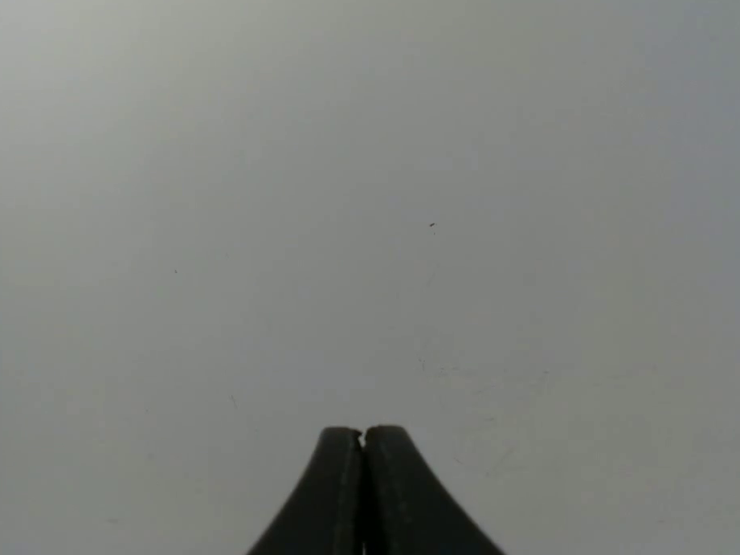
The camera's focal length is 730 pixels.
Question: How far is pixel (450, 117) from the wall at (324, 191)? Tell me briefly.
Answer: The vector from pixel (450, 117) to the wall at (324, 191) has a length of 128 mm.

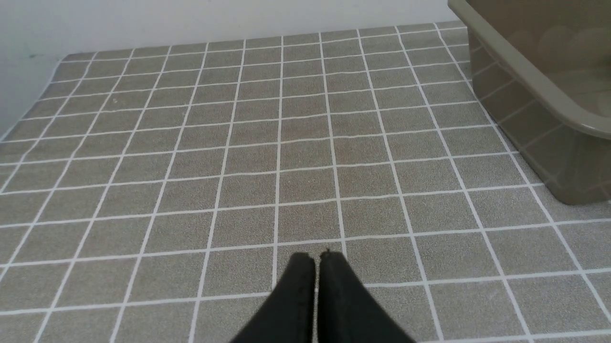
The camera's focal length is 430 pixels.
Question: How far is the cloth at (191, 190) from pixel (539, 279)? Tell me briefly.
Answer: The vector from the cloth at (191, 190) to pixel (539, 279) has a length of 259 mm.

